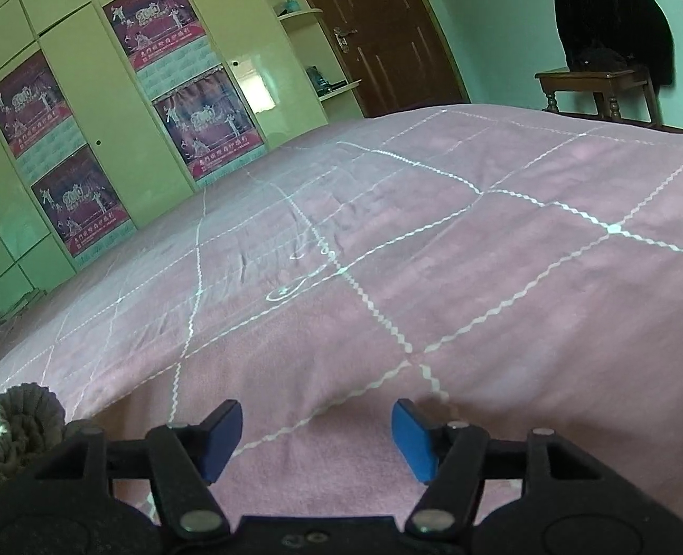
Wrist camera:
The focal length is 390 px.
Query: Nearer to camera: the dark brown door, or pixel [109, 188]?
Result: pixel [109, 188]
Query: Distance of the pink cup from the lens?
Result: I don't see a pink cup.
